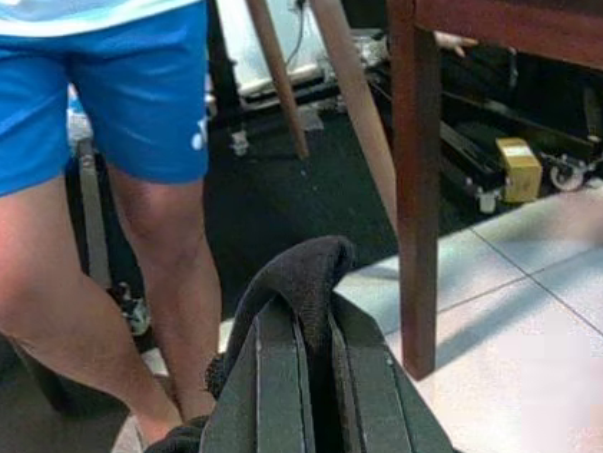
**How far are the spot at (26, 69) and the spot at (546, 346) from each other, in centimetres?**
Approximately 90.9 centimetres.

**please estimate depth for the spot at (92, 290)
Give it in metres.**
Maybe 0.632 metres.

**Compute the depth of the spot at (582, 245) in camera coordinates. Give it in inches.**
Approximately 47.9 inches.

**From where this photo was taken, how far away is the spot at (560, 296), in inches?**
Looks like 43.9 inches.

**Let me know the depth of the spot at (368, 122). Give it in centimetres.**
About 99.5 centimetres.

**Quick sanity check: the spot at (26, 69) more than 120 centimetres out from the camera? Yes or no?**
No

